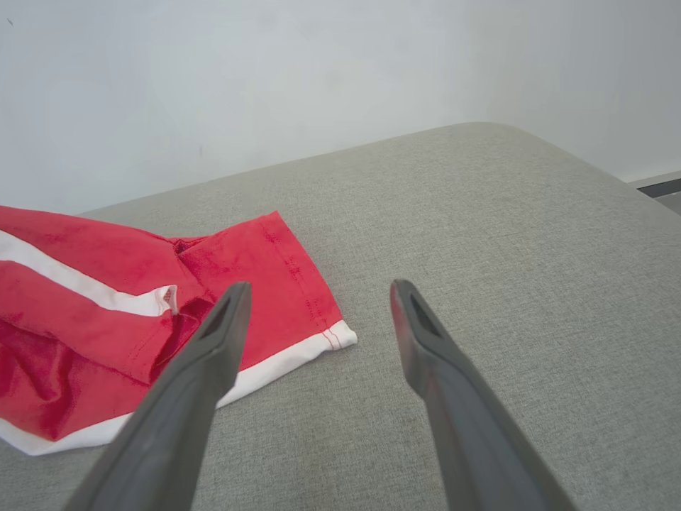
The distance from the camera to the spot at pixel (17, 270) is 237 millimetres.
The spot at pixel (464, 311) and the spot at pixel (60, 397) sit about 268 millimetres from each other.
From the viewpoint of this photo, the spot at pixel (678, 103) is 689 millimetres away.
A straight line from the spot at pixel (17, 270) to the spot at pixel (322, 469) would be 254 millimetres long.
